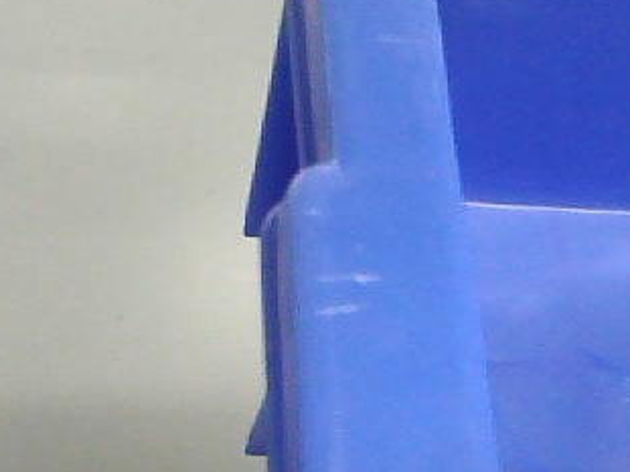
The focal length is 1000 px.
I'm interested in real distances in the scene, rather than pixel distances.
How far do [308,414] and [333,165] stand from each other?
0.098ft

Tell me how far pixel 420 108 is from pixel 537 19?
0.521ft

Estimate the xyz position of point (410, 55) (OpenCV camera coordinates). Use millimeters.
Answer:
(11, -20, 114)

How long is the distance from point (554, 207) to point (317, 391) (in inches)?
10.04

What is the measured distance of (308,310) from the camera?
0.102 m

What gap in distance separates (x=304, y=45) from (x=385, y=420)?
48 millimetres

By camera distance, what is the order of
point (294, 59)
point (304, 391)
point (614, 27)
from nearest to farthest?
point (304, 391)
point (294, 59)
point (614, 27)

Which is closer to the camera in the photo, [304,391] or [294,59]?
[304,391]

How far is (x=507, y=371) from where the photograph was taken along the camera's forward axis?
312 mm

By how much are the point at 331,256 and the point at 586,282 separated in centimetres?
23.2

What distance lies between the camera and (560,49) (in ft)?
0.879

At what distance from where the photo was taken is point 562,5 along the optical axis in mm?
256

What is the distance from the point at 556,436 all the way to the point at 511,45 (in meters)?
0.114

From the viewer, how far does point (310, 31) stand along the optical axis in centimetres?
11.7

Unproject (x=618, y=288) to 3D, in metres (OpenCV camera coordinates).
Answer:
(0.099, 0.017, 0.322)

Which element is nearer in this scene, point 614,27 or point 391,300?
point 391,300

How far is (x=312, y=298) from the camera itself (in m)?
0.103

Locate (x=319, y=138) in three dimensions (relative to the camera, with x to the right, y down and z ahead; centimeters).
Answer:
(0.0, -1.1, 11.4)

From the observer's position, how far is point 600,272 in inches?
12.67

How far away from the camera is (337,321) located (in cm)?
10.2

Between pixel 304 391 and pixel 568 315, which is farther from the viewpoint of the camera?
pixel 568 315

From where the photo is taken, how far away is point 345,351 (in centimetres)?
10.0

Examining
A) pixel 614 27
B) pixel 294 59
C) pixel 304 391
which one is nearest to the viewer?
pixel 304 391
